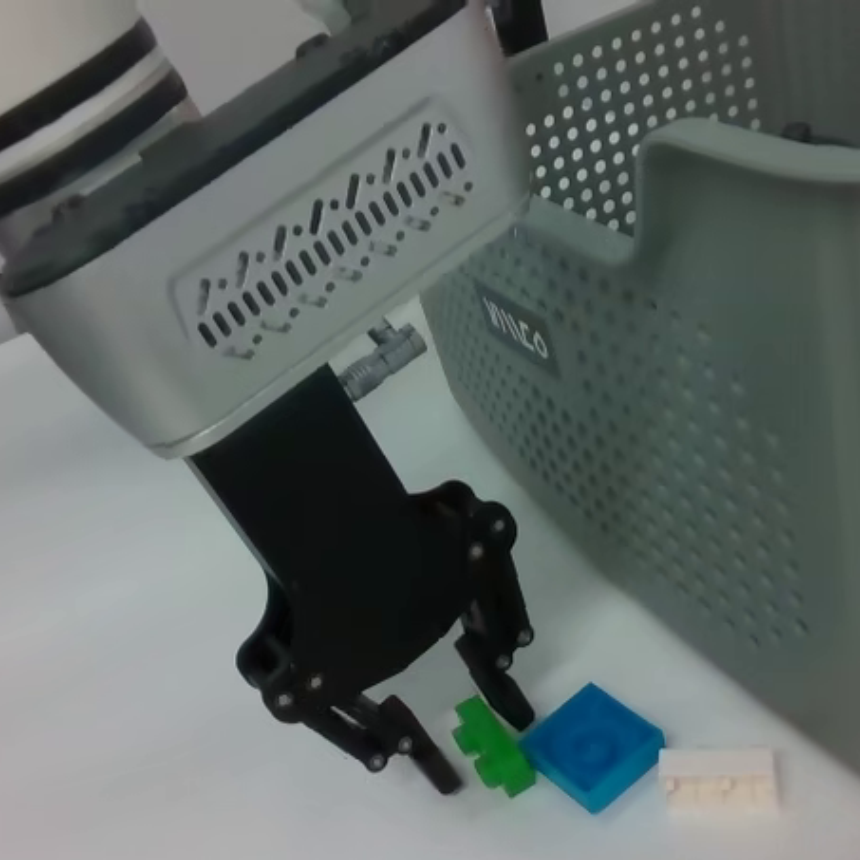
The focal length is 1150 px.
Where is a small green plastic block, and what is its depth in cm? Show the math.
Position in the image: (494, 743)
Edges: (459, 703), (520, 792)
Size in pixels = √((520 - 459)² + (792 - 703)²) = 108 px
Actual size ≈ 3.5 cm
Distance from the camera = focal length × actual size / size in pixels = 1150 × 3.5 / 108 = 37.3 cm
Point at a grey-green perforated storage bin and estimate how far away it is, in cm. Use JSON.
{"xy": [750, 380], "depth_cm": 25.7}
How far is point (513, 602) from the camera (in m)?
0.33
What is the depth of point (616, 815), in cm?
33.6
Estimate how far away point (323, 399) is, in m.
0.26
